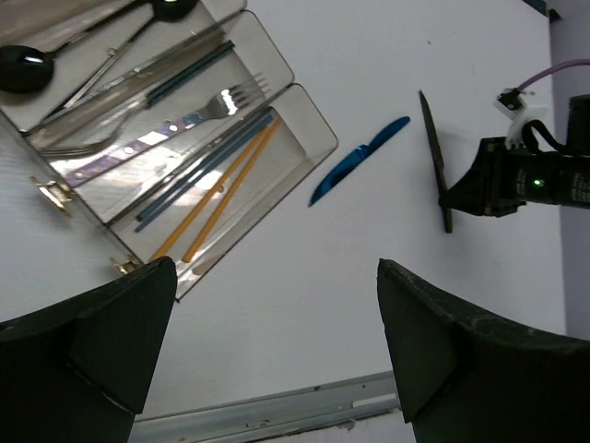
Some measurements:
Question: How far away from the viewer does the metal rail at 277,416 sit? Answer in a sentence.
Answer: It's 15.4 inches away.

Question: Tell me the distance from the viewpoint to the spot at 353,54. Tell me briefly.
Answer: 18.7 inches.

Question: Which one is less deep in the scene, the spot at 115,307 or the spot at 103,272? Answer in a sentence.
Answer: The spot at 115,307 is closer to the camera.

